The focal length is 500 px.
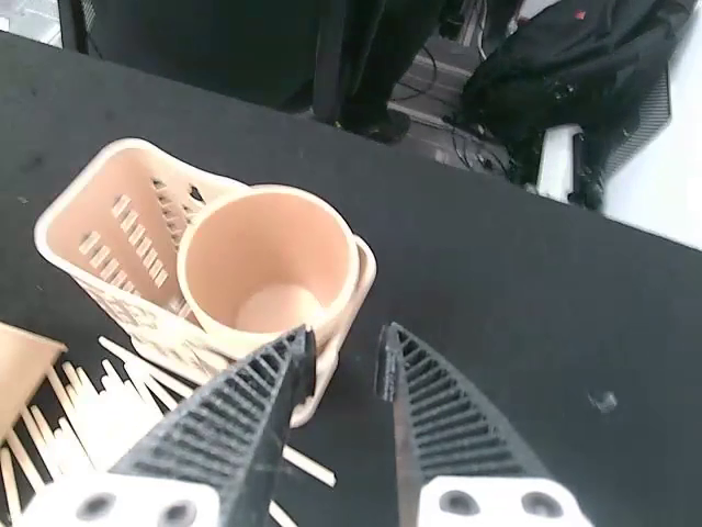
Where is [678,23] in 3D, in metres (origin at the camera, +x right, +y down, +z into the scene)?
(0.592, -0.415, 0.880)

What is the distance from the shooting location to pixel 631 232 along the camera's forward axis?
0.447 m

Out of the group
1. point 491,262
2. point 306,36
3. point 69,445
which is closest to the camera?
point 69,445

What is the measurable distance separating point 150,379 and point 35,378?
7.2 centimetres

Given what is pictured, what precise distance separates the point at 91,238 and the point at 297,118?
0.823 ft

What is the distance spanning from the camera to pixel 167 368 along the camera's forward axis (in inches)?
13.73

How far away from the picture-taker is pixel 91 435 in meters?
0.330

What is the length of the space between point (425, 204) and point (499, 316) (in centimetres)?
11.5

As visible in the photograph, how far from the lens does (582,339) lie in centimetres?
39.8

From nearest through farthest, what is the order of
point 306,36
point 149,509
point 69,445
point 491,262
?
point 149,509 → point 69,445 → point 491,262 → point 306,36

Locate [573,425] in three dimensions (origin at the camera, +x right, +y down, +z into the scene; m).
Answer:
(0.168, 0.124, 0.369)

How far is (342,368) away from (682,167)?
0.732m

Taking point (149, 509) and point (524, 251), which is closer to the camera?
point (149, 509)

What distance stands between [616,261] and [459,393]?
39.4 cm

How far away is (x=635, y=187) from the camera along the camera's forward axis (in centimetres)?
92.8

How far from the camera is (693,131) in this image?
2.613 feet

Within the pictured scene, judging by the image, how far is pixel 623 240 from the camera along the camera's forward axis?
0.442 metres

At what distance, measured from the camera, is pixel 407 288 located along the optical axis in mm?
402

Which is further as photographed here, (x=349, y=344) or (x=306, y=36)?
(x=306, y=36)

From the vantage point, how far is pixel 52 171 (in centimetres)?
41.5

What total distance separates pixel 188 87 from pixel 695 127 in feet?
2.559

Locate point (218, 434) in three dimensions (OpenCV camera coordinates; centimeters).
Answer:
(-2.3, 3.2, 9.2)

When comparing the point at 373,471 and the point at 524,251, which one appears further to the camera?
the point at 524,251
